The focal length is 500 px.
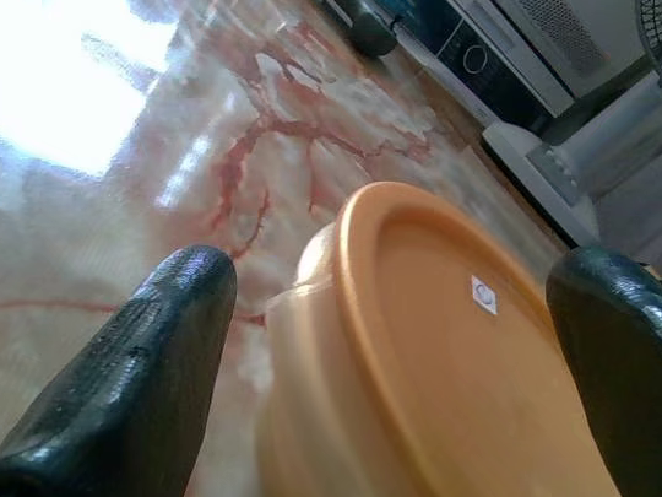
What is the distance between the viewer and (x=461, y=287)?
16.3 cm

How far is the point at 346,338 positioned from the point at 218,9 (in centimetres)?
31.2

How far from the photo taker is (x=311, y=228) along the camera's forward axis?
238mm

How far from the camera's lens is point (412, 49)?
86.0 centimetres

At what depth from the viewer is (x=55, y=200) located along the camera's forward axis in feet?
0.49

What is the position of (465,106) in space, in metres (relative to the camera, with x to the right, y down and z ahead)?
(0.240, -0.254, 0.872)

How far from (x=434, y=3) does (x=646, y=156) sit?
1.589 feet

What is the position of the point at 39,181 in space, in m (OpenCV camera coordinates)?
(-0.086, -0.020, 0.151)

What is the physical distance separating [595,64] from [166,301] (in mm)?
1109

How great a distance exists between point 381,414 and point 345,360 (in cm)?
1.2

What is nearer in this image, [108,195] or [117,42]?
[108,195]

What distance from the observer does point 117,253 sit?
153 millimetres

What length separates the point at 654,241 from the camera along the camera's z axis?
823 millimetres

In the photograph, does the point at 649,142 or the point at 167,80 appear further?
the point at 649,142

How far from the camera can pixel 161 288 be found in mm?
82

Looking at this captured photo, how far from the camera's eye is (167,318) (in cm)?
7.4

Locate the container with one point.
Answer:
(452,365)

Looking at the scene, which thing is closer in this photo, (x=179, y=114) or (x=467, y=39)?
(x=179, y=114)
